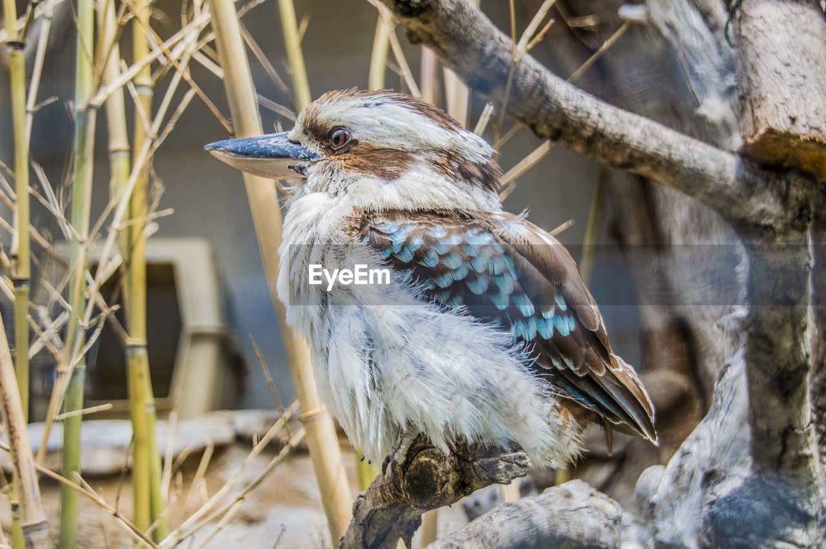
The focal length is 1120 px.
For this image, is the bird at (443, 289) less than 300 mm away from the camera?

no

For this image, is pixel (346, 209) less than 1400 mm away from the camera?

yes

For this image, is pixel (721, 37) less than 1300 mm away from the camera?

yes

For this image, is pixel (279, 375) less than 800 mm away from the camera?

yes

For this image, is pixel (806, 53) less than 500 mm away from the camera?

no

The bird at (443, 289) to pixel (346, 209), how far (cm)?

The distance separating the bird at (443, 289) and pixel (346, 209) is roughly 7 cm.

